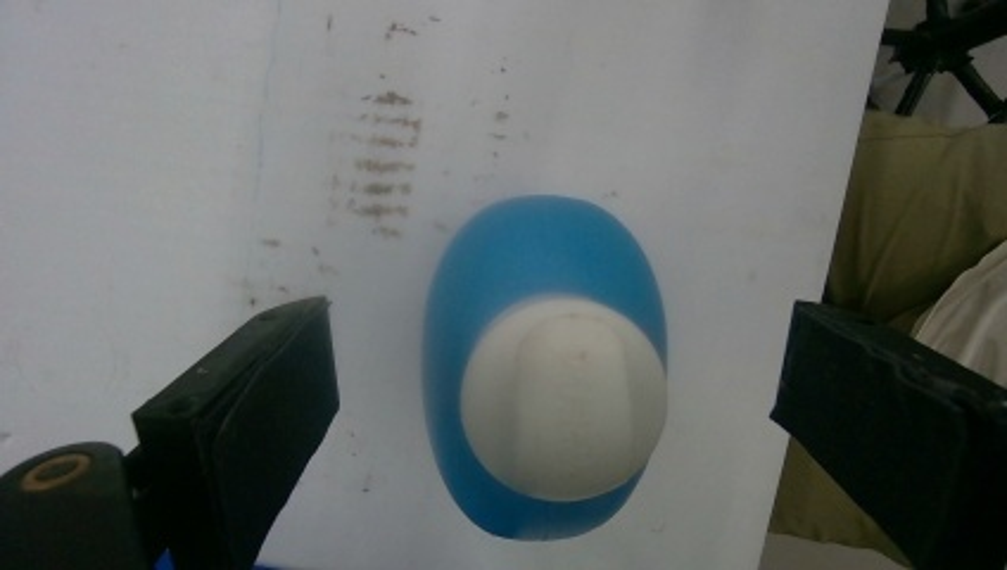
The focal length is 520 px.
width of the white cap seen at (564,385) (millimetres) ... 31
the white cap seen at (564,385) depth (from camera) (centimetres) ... 7
